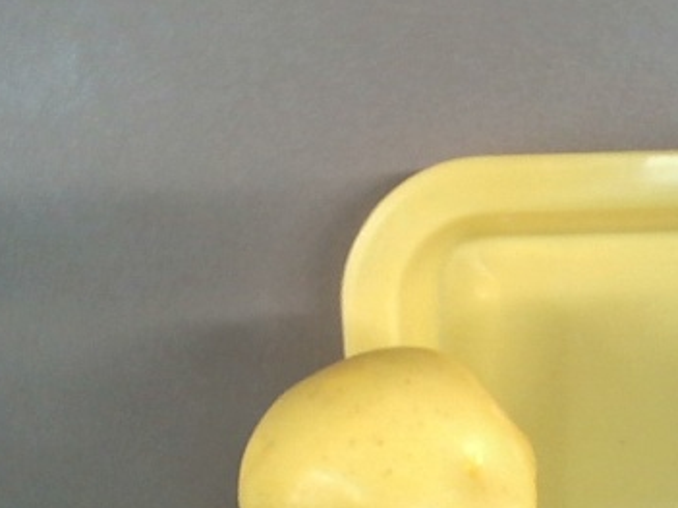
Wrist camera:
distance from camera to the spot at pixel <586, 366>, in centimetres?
~21.3cm.

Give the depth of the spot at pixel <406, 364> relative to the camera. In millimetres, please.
~135mm.

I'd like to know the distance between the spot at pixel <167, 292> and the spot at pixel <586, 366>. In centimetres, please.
~12.7cm.

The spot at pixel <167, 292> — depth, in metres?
~0.232m.

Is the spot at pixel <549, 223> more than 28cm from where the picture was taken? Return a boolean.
False

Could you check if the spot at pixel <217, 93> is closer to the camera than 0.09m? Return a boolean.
False

